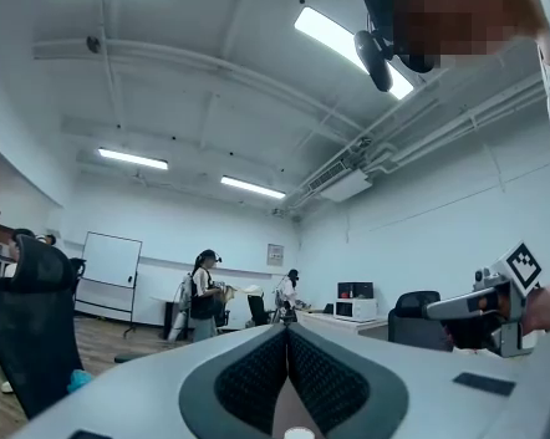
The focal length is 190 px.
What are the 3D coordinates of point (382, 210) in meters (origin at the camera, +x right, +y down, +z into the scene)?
(1.869, -0.168, 2.996)

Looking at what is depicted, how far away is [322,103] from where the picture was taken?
231.1cm

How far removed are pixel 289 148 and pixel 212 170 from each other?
5.737ft

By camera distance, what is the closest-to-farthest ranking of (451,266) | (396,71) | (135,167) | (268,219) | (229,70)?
(396,71), (451,266), (229,70), (135,167), (268,219)

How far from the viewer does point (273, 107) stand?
7.825 ft

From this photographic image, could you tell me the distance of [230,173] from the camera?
403.3 centimetres

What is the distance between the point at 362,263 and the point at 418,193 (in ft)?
4.99

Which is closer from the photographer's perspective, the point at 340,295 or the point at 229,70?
the point at 229,70

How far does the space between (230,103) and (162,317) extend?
4.30 metres

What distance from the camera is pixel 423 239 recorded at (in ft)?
7.25

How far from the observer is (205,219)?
174.92 inches

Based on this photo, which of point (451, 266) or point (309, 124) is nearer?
point (451, 266)

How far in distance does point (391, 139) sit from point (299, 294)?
402.6 centimetres

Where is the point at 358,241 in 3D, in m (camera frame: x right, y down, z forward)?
(1.579, 0.413, 3.328)

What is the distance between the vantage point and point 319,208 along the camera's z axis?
15.691 ft

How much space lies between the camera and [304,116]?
2497mm

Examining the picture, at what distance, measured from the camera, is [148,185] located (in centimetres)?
405.0

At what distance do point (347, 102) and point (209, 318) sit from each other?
11.601 feet

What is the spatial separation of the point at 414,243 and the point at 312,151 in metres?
2.34

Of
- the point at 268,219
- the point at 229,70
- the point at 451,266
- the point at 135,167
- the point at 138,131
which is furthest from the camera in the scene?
the point at 268,219

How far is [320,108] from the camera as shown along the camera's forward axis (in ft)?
8.34

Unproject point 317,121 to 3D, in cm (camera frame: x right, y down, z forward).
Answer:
(61.7, -145.3, 256.9)

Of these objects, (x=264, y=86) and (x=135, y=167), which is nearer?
(x=264, y=86)
